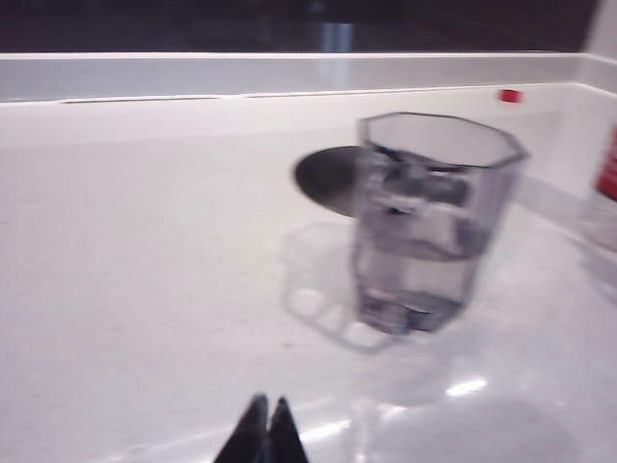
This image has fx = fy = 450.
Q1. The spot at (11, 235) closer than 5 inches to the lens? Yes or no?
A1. no

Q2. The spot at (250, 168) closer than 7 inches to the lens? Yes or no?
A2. no

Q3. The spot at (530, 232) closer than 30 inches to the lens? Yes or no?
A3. yes

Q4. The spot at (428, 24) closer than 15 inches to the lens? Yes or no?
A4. no

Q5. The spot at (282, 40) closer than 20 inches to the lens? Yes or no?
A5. no

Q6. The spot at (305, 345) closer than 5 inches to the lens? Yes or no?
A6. no

